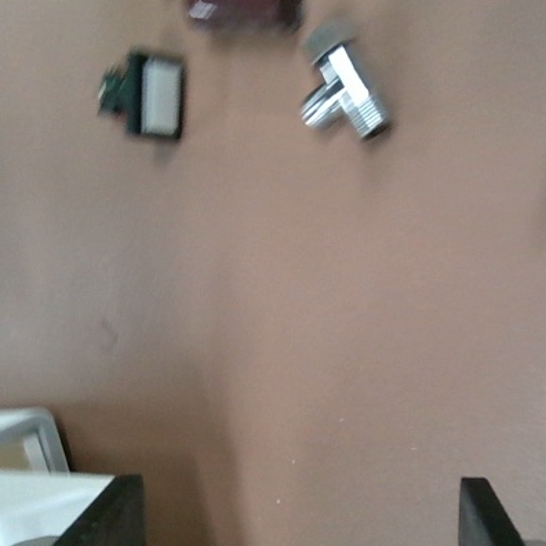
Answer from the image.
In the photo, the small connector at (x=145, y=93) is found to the left of the gripper.
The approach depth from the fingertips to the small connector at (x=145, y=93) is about 0.17 meters.
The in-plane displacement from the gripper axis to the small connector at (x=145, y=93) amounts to 0.10 meters left and 0.17 meters up.
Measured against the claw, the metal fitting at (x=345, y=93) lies right.
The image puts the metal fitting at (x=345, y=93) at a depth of 0.27 meters.
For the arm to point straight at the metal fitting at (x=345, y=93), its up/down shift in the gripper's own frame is 0.16 meters up.
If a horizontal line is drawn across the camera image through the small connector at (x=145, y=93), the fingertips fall below it.
